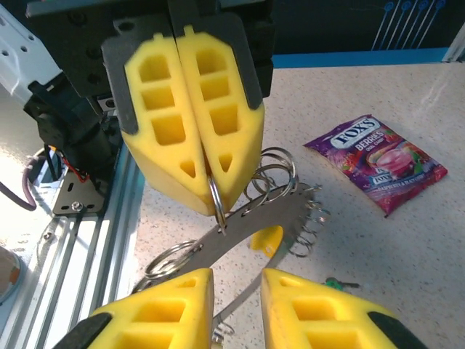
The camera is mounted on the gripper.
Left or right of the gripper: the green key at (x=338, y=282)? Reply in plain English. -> From what I can see, right.
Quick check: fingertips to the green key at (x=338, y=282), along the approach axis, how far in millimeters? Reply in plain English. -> 177 millimetres.
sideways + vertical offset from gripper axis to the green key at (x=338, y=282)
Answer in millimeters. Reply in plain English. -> Move 121 millimetres right and 187 millimetres down.
